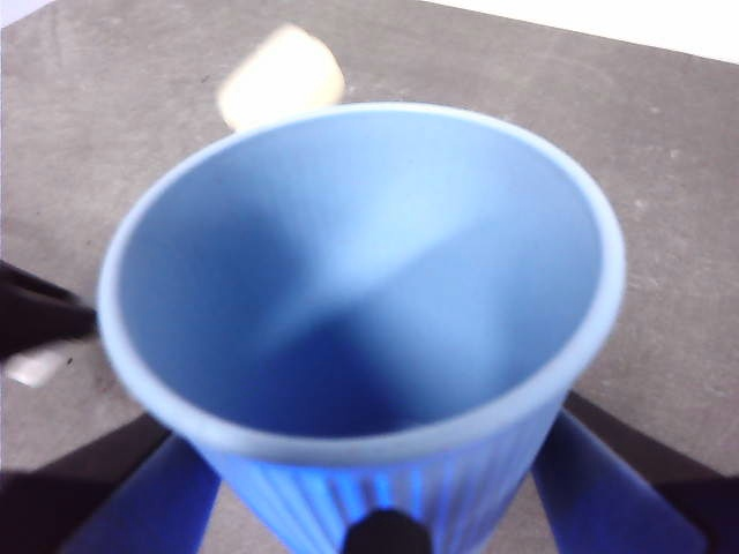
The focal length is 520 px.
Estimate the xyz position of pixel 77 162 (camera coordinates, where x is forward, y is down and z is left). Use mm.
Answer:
(529, -115, 304)

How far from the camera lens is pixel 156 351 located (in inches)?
3.12

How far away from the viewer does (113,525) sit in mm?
75

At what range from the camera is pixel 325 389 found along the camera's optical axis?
0.451ft

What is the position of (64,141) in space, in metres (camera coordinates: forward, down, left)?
(0.551, -0.142, 0.331)

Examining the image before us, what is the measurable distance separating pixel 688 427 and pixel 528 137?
332 mm

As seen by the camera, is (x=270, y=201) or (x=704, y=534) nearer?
(x=704, y=534)

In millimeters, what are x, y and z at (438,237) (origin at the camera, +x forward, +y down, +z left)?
(116, -9, -13)

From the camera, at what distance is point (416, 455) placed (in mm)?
54

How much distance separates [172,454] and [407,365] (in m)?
0.065

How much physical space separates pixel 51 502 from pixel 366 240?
78 millimetres

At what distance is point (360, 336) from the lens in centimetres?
13.5

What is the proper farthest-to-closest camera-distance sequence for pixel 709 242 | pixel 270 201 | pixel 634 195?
pixel 634 195 → pixel 709 242 → pixel 270 201

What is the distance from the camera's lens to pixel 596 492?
0.298 ft

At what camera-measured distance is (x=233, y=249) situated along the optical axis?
0.347ft

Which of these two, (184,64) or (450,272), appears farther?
(184,64)

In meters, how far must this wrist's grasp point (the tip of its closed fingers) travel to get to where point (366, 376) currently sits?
0.008

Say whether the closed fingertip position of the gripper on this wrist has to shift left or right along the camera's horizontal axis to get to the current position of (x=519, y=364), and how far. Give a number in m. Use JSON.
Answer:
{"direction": "right", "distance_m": 0.029}

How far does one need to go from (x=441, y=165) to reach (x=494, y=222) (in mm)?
16

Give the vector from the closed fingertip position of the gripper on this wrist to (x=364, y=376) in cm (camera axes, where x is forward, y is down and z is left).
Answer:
(0.8, 0.2, 0.4)

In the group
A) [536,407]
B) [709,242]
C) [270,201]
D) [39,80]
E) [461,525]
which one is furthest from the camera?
[39,80]

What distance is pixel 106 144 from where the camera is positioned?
0.544 m

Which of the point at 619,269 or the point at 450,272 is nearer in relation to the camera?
the point at 619,269

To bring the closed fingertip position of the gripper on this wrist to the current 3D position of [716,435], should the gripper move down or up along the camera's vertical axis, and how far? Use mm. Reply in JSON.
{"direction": "down", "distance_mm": 78}

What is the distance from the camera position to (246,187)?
0.104m

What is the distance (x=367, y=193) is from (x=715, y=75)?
628 mm

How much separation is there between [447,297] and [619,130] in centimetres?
48.6
